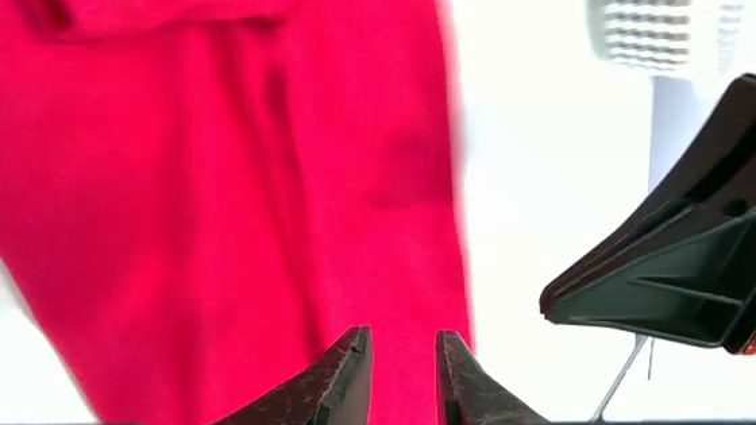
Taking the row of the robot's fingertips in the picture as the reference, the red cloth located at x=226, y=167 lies above it.
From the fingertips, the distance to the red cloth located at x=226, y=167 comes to 91 mm.
